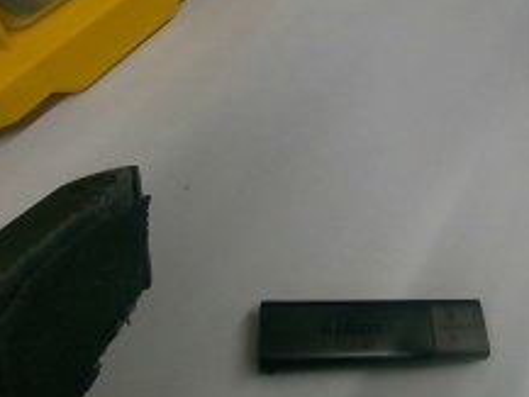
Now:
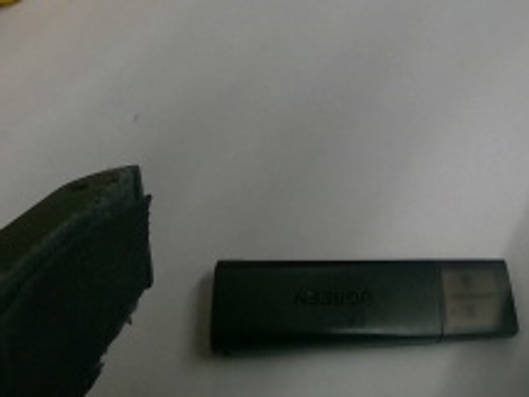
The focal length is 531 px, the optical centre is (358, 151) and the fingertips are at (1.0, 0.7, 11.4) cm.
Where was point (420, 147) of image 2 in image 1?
[412, 210]
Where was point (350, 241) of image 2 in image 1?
[360, 285]
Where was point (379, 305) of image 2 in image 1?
[385, 334]
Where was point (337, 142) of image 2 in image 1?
[347, 206]
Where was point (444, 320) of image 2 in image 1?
[434, 345]
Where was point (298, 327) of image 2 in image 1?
[325, 352]
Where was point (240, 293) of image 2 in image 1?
[279, 325]
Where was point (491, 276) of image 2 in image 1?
[468, 312]
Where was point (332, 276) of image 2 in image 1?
[350, 312]
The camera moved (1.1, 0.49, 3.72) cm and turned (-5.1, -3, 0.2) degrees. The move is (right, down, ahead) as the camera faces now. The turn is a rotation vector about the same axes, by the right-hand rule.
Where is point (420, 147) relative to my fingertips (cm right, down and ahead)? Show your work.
Match in image 1: (412, 210)
Lens distortion: small
Without the rotation = (412, 210) rotated by (5.1, 3, -0.2) degrees = (440, 162)
Parallax in x = 440 − 420 = 20 px
Pixels from centre = 440 − 358 = 82 px
Depth = (focal length × move right − pixels from centre × move ahead) / parallax = (531 × 1.1 − 82 × 3.72) / 20 = (584.1 − 305.04) / 20 = 279.06 / 20 = 14.0 cm
Right of the camera = (x − centre x) × depth / focal length = (420 − 358) × 14.0 / 531 = 1.6 cm
Down from the camera = (y − centre y) × depth / focal length = (147 − 151) × 14.0 / 531 = -0.1 cm
Offset = (right, down, depth) − fingertips = (1.6, -0.1, 14.0) − (1.0, 0.7, 11.4) = (0.6, -0.8, 2.6) cm
If I closed now, would that point be between the fingertips? no
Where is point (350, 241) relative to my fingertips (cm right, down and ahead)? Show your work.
Match in image 1: (360, 285)
Lens distortion: small
Without the rotation = (360, 285) rotated by (5.1, 3, -0.2) degrees = (388, 236)
Parallax in x = 388 − 350 = 38 px
Pixels from centre = 388 − 358 = 30 px
Depth = (focal length × move right − pixels from centre × move ahead) / parallax = (531 × 1.1 − 30 × 3.72) / 38 = (584.1 − 111.6) / 38 = 472.5 / 38 = 12.4 cm
Right of the camera = (x − centre x) × depth / focal length = (350 − 358) × 12.4 / 531 = -0.2 cm
Down from the camera = (y − centre y) × depth / focal length = (241 − 151) × 12.4 / 531 = 2.1 cm
Offset = (right, down, depth) − fingertips = (-0.2, 2.1, 12.4) − (1.0, 0.7, 11.4) = (-1.2, 1.4, 1.0) cm
If I closed now, would that point be between the fingertips? maybe
